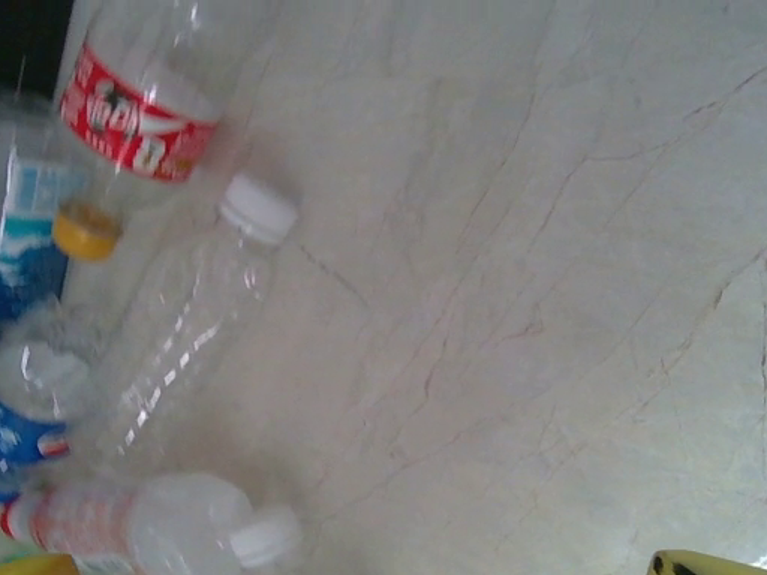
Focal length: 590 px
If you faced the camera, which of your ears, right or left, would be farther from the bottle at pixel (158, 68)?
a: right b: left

b: left

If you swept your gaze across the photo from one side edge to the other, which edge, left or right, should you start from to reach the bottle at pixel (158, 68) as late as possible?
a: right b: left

a: right

